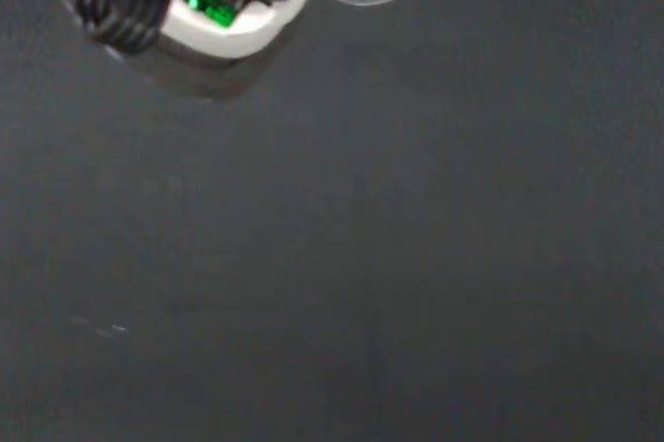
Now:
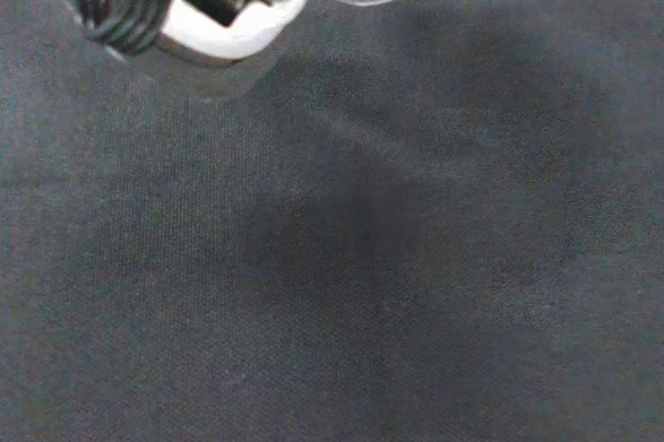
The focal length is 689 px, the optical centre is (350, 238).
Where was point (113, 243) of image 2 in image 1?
[236, 331]
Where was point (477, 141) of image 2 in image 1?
[429, 275]
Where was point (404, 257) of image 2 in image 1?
[389, 340]
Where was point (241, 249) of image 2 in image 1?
[303, 335]
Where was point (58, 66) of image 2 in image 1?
[199, 231]
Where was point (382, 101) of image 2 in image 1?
[377, 251]
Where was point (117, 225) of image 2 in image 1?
[237, 322]
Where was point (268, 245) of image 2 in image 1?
[317, 333]
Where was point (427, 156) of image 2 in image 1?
[402, 283]
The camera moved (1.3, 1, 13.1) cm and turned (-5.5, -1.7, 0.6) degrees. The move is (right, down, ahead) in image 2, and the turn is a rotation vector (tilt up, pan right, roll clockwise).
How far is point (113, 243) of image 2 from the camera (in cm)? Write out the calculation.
Same point in image 1: (236, 331)
Lens distortion: small
Without the rotation = (236, 331) rotated by (5.5, 1.7, -0.6) degrees = (258, 265)
Disparity in x = 258 − 113 = 145 px
Pixels from centre = 258 − 350 = -92 px
Depth = (focal length × move right − pixels from centre × move ahead) ÷ disparity = (689 × 1.3 − (-92) × 13.1) ÷ 145 = (895.7 − (-1205.2)) ÷ 145 = 2100.9 ÷ 145 = 14.5 cm
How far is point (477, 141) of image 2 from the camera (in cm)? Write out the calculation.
Same point in image 1: (429, 275)
Lens distortion: small
Without the rotation = (429, 275) rotated by (5.5, 1.7, -0.6) degrees = (450, 208)
Disparity in y = 208 − 141 = 67 px
Pixels from centre = 208 − 238 = -30 px
Depth = (focal length × move down − pixels from centre × move ahead) ÷ disparity = (689 × 1 − (-30) × 13.1) ÷ 67 = (689 − (-393)) ÷ 67 = 1082 ÷ 67 = 16.1 cm
